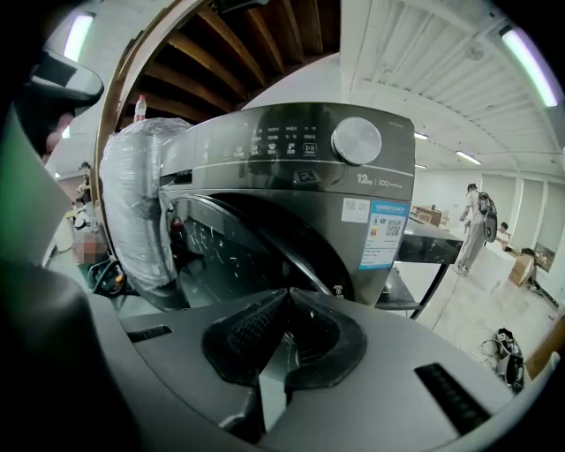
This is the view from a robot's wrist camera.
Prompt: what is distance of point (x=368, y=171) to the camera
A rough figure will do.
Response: From where the picture was taken, point (x=368, y=171) is about 16 cm away.

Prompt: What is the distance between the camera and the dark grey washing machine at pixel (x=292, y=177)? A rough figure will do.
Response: The dark grey washing machine at pixel (x=292, y=177) appears at a camera distance of 18 cm.

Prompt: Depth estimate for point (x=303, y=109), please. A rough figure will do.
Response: The camera is separated from point (x=303, y=109) by 15 cm.

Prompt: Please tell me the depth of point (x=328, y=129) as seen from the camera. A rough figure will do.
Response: Looking through the camera, point (x=328, y=129) is about 15 cm away.

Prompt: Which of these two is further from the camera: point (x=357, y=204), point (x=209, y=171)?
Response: Comparing point (x=357, y=204) with point (x=209, y=171), the object at greater depth is point (x=209, y=171).

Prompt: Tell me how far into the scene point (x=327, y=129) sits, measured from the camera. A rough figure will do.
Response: The image puts point (x=327, y=129) at a depth of 15 cm.

